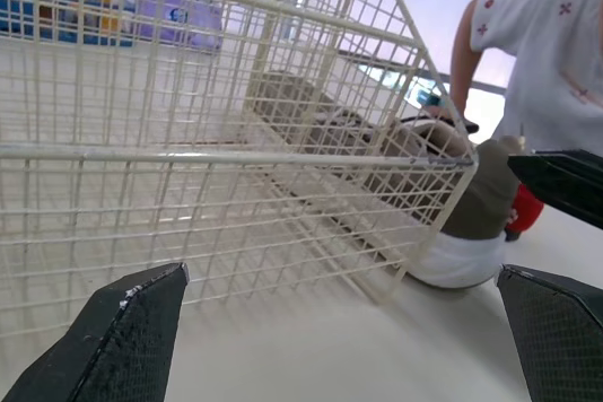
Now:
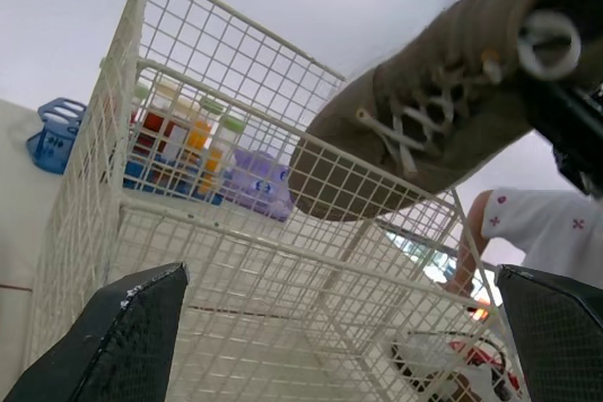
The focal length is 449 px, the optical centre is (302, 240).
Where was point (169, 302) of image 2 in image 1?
on the gripper
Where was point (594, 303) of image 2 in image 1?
on the gripper
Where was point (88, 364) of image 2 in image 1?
on the gripper
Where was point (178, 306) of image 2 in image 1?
on the gripper
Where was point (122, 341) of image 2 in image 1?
on the gripper
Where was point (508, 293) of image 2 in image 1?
on the gripper
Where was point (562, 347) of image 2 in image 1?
on the gripper
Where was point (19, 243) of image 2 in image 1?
out of view
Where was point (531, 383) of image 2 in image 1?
on the gripper
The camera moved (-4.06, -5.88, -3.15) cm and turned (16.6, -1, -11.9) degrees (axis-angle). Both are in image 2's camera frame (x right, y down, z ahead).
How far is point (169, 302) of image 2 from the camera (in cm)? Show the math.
Same point in image 1: it moves with the camera, so can't triangulate
Depth ≈ 9.0 cm
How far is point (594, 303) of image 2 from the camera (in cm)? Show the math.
Same point in image 1: it moves with the camera, so can't triangulate
Depth ≈ 7.1 cm
